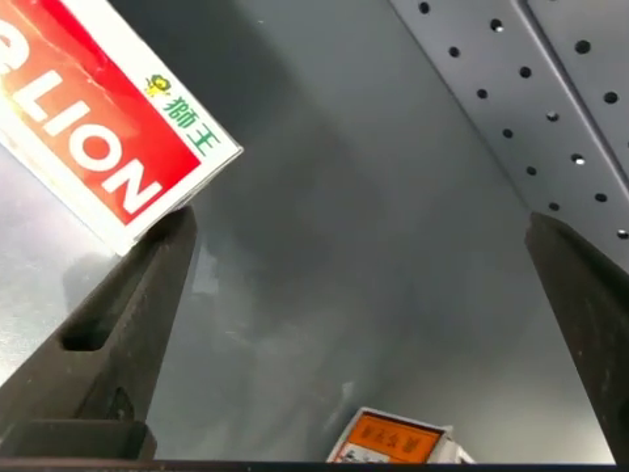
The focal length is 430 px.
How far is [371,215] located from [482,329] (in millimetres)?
82

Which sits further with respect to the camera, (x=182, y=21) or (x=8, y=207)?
(x=182, y=21)

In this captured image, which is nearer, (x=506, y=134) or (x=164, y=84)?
(x=164, y=84)

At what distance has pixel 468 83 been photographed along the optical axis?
0.20 meters

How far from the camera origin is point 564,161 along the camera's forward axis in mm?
200

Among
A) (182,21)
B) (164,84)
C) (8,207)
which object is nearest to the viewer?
(164,84)

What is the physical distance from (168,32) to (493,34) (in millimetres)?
133

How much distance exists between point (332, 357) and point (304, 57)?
4.84 inches

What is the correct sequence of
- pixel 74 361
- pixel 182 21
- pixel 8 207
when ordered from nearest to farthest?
pixel 74 361 → pixel 8 207 → pixel 182 21

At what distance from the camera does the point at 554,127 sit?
0.19 metres

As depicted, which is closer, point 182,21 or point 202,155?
point 202,155

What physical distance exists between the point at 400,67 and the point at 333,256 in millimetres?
97

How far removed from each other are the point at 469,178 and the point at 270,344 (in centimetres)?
12.7

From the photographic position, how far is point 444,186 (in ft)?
0.67

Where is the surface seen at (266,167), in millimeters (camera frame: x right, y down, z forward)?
(-19, -26, 166)

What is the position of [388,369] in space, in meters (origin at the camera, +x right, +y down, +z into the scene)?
(0.031, 0.055, 0.177)

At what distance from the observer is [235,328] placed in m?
0.15

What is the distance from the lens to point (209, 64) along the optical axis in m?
0.16

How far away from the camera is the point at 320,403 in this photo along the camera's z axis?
0.16 meters

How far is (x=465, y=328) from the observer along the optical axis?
0.20 meters

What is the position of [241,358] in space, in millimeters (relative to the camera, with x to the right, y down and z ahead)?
(-26, 44, 154)

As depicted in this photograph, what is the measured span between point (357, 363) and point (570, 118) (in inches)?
5.58

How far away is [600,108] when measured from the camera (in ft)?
0.57
